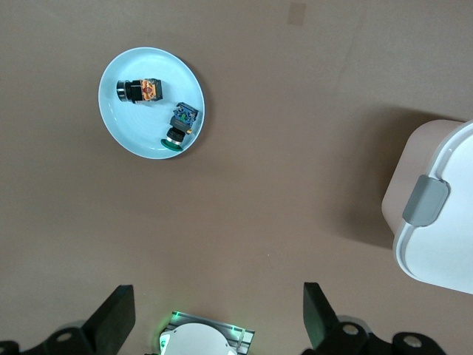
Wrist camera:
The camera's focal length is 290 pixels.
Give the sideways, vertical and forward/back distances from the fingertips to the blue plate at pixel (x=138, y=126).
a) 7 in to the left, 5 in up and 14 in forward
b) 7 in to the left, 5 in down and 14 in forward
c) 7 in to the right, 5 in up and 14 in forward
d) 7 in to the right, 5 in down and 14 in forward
a)

